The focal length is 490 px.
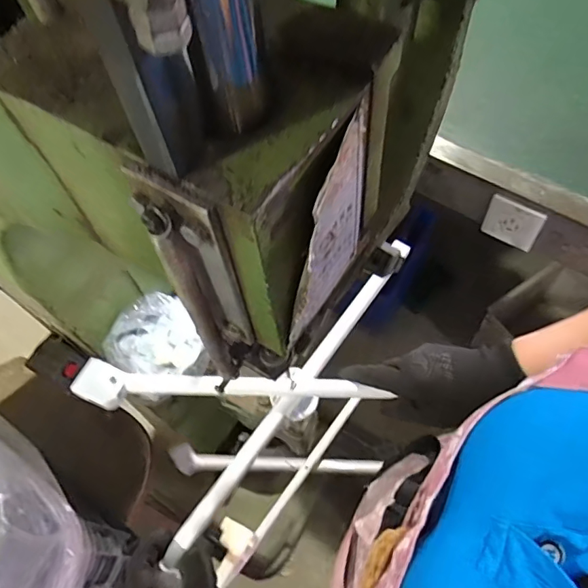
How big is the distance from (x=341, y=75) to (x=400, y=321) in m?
1.611

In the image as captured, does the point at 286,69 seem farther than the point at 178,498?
No

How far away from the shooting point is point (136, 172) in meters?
0.181

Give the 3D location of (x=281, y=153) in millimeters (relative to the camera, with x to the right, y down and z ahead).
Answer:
(-4, -50, 174)

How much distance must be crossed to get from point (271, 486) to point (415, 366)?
0.990 metres

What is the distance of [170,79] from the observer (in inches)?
5.70

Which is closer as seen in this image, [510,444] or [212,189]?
[212,189]

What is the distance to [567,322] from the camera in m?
0.439

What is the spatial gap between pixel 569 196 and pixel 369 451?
82.2cm

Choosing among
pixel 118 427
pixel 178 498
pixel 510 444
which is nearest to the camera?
pixel 510 444

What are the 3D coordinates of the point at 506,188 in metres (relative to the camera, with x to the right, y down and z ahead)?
(0.349, -0.174, 0.804)

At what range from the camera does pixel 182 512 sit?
136.3cm

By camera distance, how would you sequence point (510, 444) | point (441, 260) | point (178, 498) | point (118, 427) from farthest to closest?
point (441, 260), point (178, 498), point (118, 427), point (510, 444)

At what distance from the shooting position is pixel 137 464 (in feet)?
2.762

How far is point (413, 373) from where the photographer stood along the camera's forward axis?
1.431ft

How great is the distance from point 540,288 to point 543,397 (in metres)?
1.260

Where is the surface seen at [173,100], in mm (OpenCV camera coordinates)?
(-37, -60, 150)

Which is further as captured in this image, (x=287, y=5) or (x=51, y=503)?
(x=51, y=503)

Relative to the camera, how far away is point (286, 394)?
1.541ft

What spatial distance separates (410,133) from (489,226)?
0.626 m

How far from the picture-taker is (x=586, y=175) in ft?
2.849

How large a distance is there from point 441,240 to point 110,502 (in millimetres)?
1384

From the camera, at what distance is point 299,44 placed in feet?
0.655
